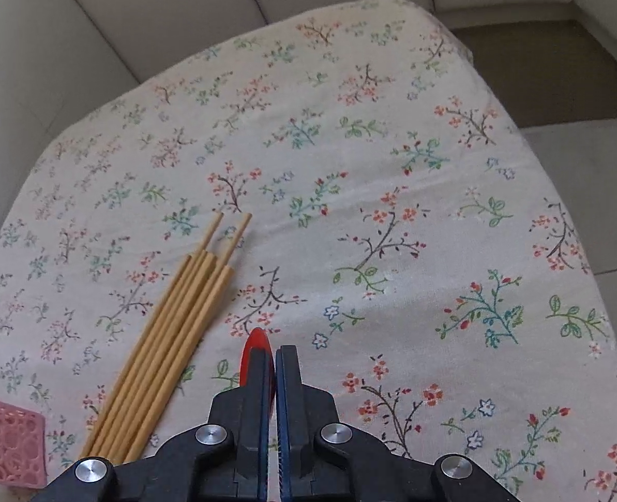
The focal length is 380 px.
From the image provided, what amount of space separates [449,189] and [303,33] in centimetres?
25.9

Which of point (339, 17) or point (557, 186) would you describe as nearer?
point (339, 17)

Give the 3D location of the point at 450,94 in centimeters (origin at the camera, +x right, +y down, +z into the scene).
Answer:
(11.7, -12.6, 28.0)

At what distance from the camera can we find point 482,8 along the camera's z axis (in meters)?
0.72

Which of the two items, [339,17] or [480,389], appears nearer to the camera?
[480,389]

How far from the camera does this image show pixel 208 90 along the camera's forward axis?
1.278ft

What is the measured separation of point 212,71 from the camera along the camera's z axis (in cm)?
39.9

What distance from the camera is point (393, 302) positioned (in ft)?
0.69

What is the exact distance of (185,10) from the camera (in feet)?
2.40

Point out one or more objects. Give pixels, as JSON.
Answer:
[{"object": "red spoon", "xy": [258, 343]}]

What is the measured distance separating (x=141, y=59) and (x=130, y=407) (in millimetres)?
908

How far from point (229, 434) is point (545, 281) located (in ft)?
0.63

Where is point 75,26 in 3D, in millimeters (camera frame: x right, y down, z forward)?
(-529, -532, 664)

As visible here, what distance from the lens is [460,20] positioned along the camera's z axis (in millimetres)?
761

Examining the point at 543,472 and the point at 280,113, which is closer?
the point at 543,472

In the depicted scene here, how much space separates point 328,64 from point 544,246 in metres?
0.26

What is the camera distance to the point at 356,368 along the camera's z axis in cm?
20.0

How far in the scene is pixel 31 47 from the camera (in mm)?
546
